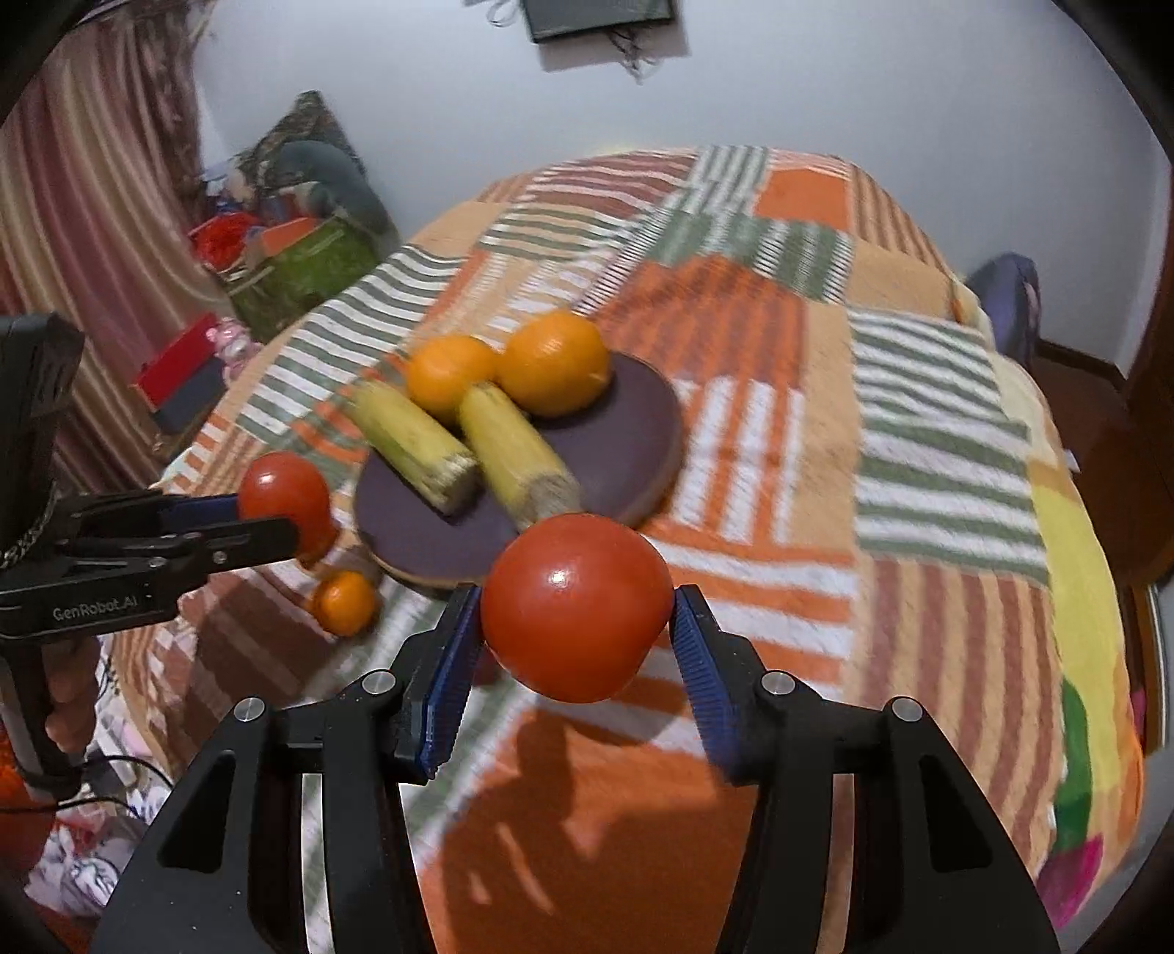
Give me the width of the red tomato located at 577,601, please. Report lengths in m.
0.043 m
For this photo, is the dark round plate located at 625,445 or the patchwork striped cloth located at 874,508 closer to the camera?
The patchwork striped cloth
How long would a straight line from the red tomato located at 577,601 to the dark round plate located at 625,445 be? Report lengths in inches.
6.0 in
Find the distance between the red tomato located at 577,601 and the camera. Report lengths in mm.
99 mm
